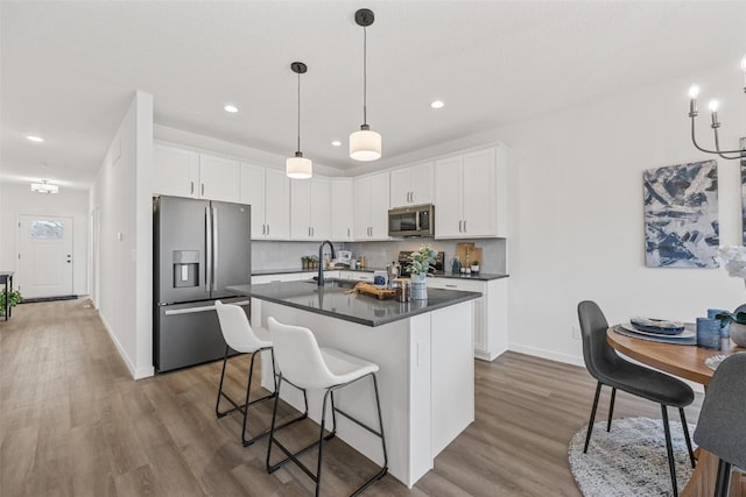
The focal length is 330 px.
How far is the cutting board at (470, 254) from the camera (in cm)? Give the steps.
Opposite edges: (455, 254), (482, 254)
Real size: about 34.5 cm
Size in the image = 482 - 455 = 27 px
Depth = focal length * real size / size in the image = 330 * 34.5 / 27 = 421.7 cm
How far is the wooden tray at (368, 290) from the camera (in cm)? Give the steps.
Opposite edges: (353, 286), (395, 295)
Real size: about 28.6 cm
Size in the image = sqrt((395 - 353)^2 + (295 - 286)^2) = 43 px
Depth = focal length * real size / size in the image = 330 * 28.6 / 43 = 219.5 cm
